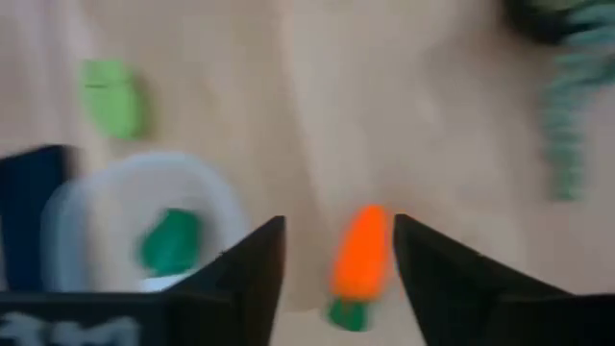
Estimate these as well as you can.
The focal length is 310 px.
Operator: Work out how far the spot at (92, 87) is from the carrot near (362, 252). Round it. Say it as you would aloud.
Robot: Twenty-seven centimetres
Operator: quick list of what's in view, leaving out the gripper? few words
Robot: orange carrot-like object, whitish bowl, dark green object, light green object, dark blue object, stringy blue-green thing
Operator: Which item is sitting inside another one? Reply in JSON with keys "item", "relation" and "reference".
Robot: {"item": "dark green object", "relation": "in", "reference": "whitish round bowl"}
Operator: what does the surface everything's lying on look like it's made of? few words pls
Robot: light wood, or wood-look
